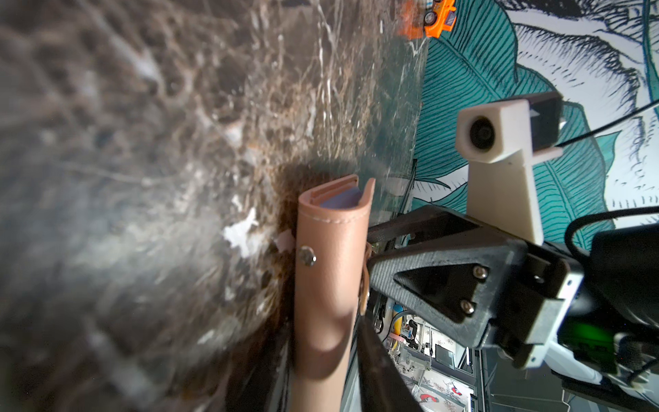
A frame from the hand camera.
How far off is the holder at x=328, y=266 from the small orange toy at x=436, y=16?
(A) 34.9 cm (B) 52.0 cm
(A) 34.9 cm
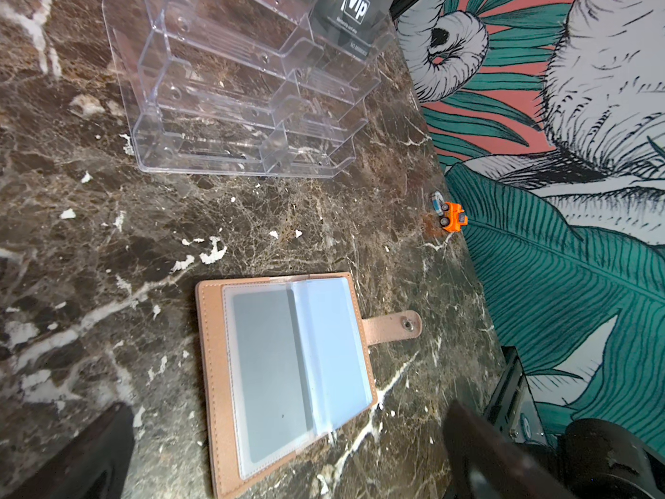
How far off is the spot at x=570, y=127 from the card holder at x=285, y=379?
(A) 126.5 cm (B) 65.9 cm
(B) 65.9 cm
